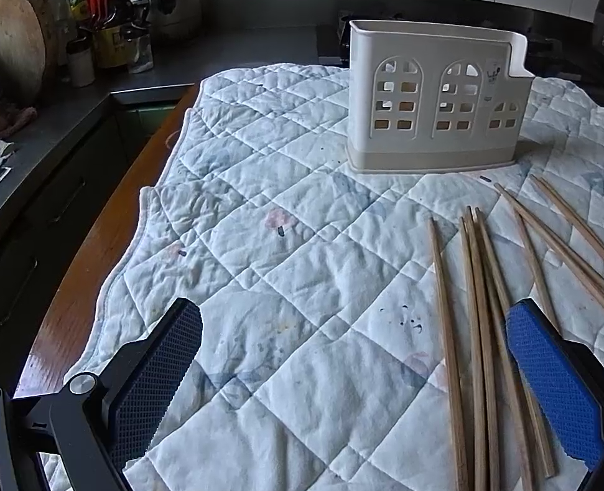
Query: Is pixel (x=104, y=277) less than 220 mm away from where the picture was taken? Return JSON.
Result: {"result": false}
Query: Distance from camera: which is greater, pixel (x=173, y=431) or pixel (x=53, y=145)? Return JSON.
Result: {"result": "pixel (x=53, y=145)"}
Query: What's the depth to pixel (x=299, y=38)? Report lengths in millimetres. Return JSON.
Result: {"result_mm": 910}
Query: Which one's nearer, pixel (x=217, y=219) or pixel (x=162, y=71)? Return JSON.
Result: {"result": "pixel (x=217, y=219)"}
Query: Find out if pixel (x=115, y=2) is farther than 300 mm from the camera
Return JSON.
Result: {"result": true}
Query: Distance between pixel (x=173, y=431) and pixel (x=217, y=219) please
Report lengths in millimetres. Return JSON.
Result: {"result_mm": 189}
Query: How far do you reckon pixel (x=53, y=145) is from pixel (x=104, y=277)? Report lengths in millimetres. Return JSON.
Result: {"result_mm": 376}
